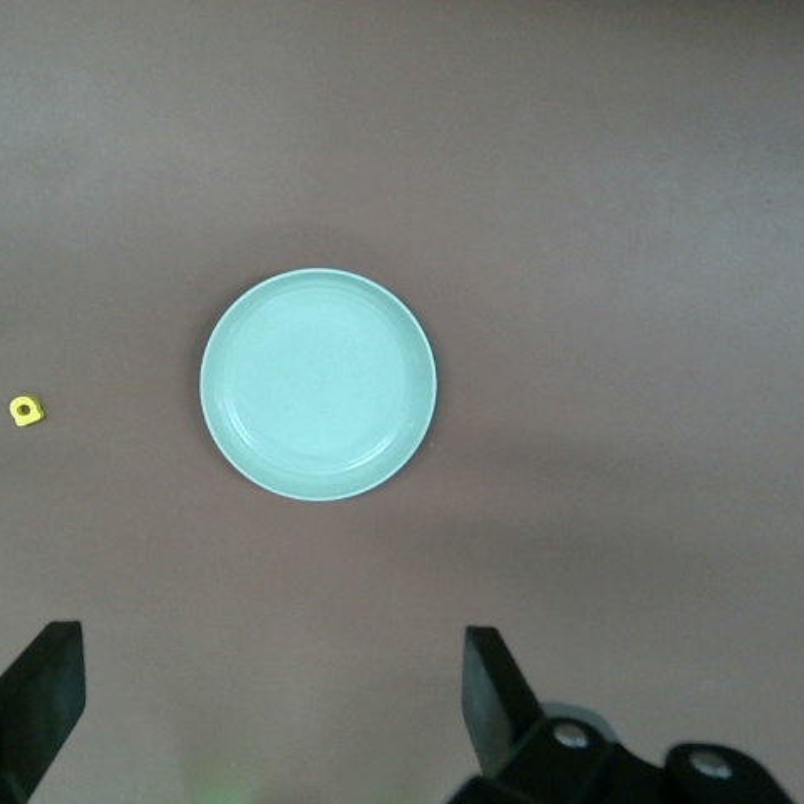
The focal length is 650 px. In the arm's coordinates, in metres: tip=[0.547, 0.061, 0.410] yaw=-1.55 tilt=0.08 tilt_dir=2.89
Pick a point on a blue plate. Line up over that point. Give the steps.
Blue plate: at (320, 376)
Spot straight below the gripper: (315, 384)
Gap right in the picture ≈ 0.004 m
Gap up in the picture ≈ 0.008 m
Picture right, in the arm's axes = (cos(yaw), sin(yaw)) = (cos(-1.55), sin(-1.55)) = (0.021, -1.000)
Picture up, in the arm's axes = (-sin(yaw), cos(yaw)) = (1.000, 0.021)
Move = gap right × picture right + gap up × picture up = 0.004 × (0.021, -1.000) + 0.008 × (1.000, 0.021) = (0.008, -0.004) m
New position = tip + move = (0.547, 0.061) + (0.008, -0.004) = (0.555, 0.057) m
Distance to move = √(0.008² + (-0.004)²) = 0.009 m
Lined up before moving (within 0.02 m)? 0.009 < 0.02, so yes
